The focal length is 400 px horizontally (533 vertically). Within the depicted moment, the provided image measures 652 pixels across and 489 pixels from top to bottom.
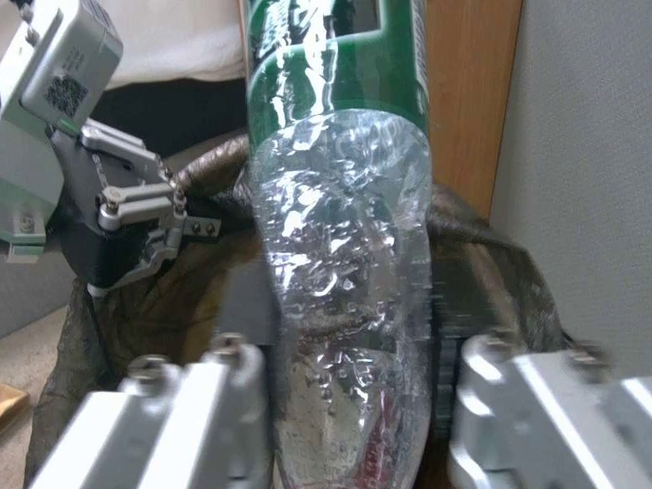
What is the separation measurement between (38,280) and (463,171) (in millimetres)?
812

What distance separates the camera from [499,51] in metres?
0.617

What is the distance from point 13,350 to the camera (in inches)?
28.39

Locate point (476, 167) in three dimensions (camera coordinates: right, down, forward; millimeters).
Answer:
(258, -98, 696)

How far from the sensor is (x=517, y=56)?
0.641 metres

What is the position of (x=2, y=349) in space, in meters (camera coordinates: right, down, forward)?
(-0.621, 0.151, 0.725)

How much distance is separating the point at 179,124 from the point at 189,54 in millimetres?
120

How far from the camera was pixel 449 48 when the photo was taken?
0.556 metres

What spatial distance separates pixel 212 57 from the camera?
0.858 m

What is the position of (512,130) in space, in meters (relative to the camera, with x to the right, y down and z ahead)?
(0.315, -0.144, 0.689)

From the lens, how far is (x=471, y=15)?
21.95 inches

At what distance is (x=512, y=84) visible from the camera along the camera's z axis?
2.173ft

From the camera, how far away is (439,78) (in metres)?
0.564

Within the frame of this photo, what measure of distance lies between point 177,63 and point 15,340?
0.524m

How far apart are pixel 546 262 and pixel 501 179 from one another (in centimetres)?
13.5

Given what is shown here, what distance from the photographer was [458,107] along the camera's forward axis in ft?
1.996
